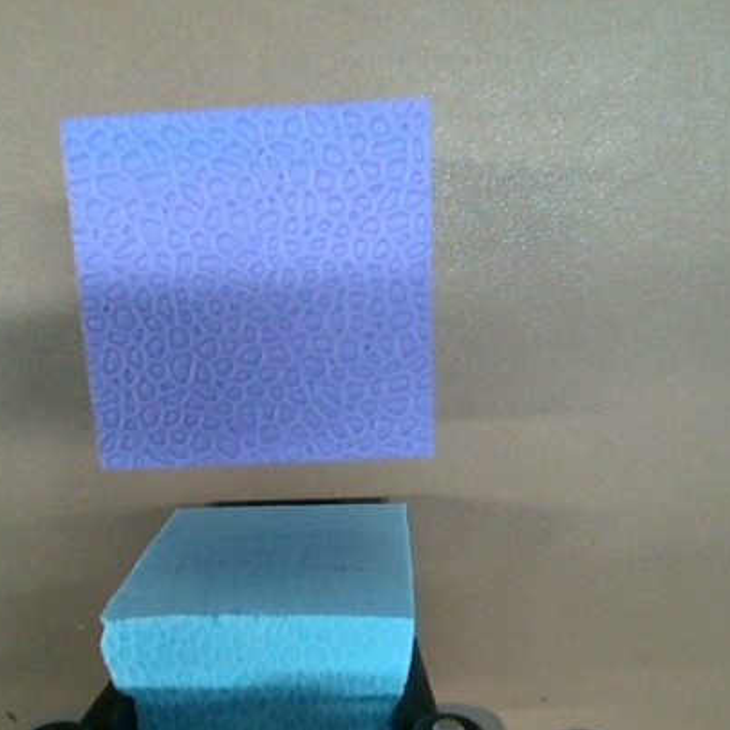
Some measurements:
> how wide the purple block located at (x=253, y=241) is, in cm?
Somewhere near 7.9 cm.
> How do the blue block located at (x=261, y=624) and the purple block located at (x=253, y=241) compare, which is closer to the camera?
Going with the blue block.
